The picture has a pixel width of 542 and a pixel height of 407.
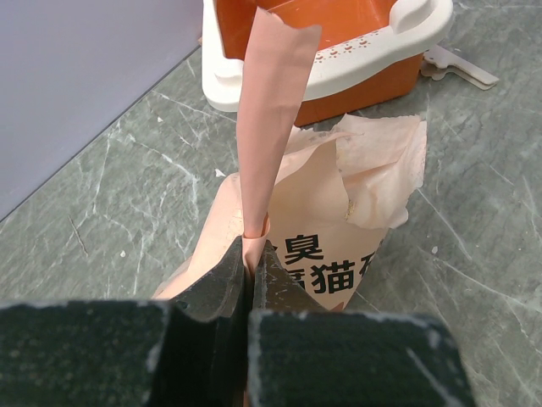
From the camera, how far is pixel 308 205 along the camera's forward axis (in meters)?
0.167

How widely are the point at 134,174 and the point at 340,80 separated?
0.365 metres

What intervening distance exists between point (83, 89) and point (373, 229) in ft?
2.015

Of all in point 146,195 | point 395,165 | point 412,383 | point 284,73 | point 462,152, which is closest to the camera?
point 412,383

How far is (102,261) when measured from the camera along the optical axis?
472mm

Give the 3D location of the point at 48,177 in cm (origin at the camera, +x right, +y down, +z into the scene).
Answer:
(-42.2, -5.3, 62.7)

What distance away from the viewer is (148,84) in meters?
0.659

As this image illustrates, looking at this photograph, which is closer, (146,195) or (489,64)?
(489,64)

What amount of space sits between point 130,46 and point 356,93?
446 mm

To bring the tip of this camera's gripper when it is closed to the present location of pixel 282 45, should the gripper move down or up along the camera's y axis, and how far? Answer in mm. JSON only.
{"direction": "up", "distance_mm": 66}

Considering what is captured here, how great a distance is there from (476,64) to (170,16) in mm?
529

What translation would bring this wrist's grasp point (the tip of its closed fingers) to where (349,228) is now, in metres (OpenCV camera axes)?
(0.050, -0.005, 0.034)

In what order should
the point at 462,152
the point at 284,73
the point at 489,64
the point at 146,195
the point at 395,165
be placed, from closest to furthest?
1. the point at 284,73
2. the point at 395,165
3. the point at 462,152
4. the point at 489,64
5. the point at 146,195

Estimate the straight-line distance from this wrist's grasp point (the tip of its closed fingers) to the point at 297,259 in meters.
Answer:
0.050

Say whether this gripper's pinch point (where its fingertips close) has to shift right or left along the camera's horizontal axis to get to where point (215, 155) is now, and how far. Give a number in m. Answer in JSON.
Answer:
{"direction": "left", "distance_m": 0.076}

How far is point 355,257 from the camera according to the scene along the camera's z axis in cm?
19.9

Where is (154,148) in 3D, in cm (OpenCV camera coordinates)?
(-19.3, -9.5, 55.5)

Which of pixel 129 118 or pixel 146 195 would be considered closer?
pixel 146 195

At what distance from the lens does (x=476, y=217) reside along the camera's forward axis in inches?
13.08

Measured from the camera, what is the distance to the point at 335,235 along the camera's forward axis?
184 mm

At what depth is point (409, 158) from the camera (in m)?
0.199

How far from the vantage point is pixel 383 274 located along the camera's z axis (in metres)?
0.337

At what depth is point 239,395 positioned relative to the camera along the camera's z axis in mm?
86

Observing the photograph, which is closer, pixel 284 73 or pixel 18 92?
pixel 284 73

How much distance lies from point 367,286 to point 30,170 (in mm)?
633

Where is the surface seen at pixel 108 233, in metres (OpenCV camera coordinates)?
(-0.242, 0.042, 0.496)

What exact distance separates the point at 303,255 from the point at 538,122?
1.122 feet
